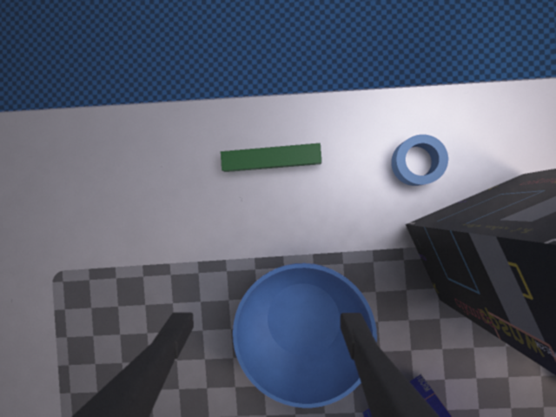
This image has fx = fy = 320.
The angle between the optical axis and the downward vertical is 4 degrees.
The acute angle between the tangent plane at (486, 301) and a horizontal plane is 90 degrees.
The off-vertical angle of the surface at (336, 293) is 47 degrees.
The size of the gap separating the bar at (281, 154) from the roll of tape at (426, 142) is 7.3 centimeters.
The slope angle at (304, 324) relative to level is 0 degrees.
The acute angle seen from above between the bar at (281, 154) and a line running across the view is 4 degrees.
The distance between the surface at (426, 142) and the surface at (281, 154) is 14.2 centimeters.
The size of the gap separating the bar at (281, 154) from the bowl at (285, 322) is 10.0 centimeters.
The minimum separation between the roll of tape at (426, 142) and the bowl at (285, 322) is 11.4 centimeters.
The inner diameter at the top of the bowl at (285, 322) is 12.4 centimeters.
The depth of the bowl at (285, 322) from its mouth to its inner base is 4.2 centimeters.
